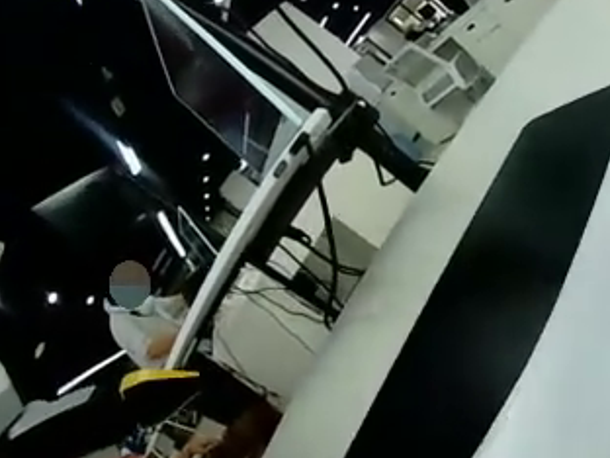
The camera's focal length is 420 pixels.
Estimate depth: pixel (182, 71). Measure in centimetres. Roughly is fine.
About 49 centimetres

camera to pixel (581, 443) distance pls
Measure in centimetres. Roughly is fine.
About 9 centimetres

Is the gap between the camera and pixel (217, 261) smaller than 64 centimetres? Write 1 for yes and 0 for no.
1

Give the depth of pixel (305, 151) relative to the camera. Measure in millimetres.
About 342 millimetres

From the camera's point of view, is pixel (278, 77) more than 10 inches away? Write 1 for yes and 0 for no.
1

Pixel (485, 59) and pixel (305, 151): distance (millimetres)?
About 2549 millimetres

